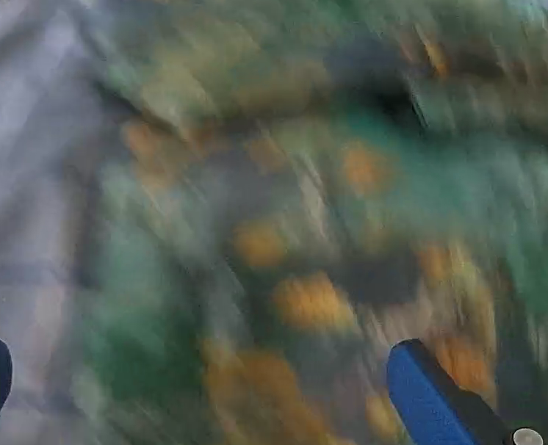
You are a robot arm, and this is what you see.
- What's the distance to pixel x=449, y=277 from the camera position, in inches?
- Approximately 7.0 in.
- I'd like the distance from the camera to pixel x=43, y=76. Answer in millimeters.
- Approximately 232 mm.
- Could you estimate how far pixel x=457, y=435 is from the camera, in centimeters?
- Approximately 7.6 cm.
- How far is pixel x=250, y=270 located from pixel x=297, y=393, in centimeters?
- Approximately 4.9 cm.
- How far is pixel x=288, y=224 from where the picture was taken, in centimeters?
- Approximately 18.2 cm.
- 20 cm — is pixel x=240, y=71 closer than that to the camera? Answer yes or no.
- No.
